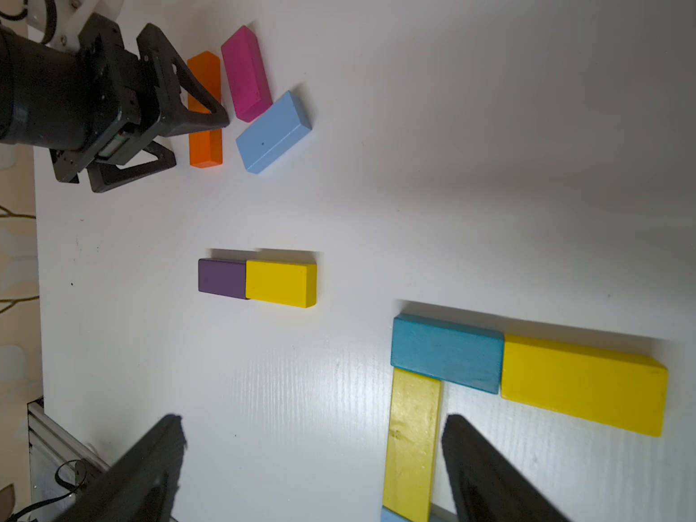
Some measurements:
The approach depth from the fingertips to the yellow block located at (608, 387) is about 1.5 inches.
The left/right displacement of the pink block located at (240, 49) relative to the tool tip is 2.2 inches to the left.
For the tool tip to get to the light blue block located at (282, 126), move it 0.8 inches to the left, 2.9 inches up and 7.0 inches forward.
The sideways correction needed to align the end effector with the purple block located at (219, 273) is 3.1 inches to the left.
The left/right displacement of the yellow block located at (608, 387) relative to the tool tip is 5.4 inches to the right.
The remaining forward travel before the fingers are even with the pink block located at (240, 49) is 8.7 inches.
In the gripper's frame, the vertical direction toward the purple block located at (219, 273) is down.
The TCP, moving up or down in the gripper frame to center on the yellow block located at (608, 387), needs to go 0.8 inches down.
